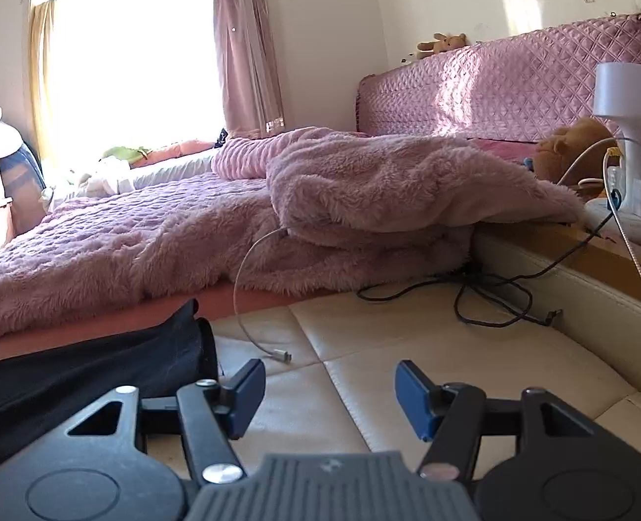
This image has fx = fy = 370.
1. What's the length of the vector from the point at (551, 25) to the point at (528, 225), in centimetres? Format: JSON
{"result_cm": 129.1}
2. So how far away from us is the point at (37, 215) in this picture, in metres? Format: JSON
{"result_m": 1.763}
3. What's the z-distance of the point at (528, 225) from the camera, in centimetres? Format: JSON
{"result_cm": 35.7}
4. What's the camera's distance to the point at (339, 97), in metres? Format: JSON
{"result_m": 2.308}
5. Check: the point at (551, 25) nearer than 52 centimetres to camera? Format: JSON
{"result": false}
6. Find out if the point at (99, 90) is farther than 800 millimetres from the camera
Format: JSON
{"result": true}
